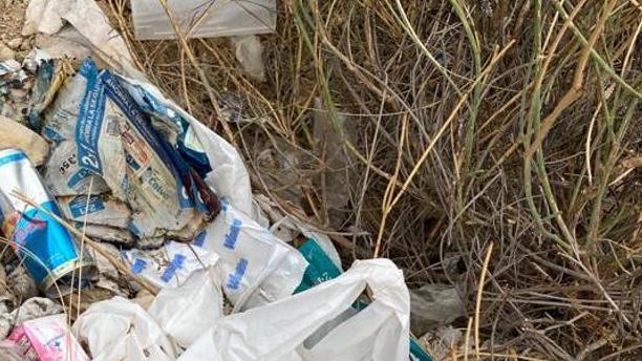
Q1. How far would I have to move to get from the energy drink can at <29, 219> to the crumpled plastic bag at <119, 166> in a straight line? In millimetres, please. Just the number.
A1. 92

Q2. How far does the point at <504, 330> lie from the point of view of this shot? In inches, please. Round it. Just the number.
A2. 43

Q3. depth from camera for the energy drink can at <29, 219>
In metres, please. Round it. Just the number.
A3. 1.04

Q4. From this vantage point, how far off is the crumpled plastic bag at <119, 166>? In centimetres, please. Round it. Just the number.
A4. 108

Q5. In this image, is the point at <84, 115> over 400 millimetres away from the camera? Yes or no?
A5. Yes.

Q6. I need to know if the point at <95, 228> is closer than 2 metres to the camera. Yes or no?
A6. Yes.

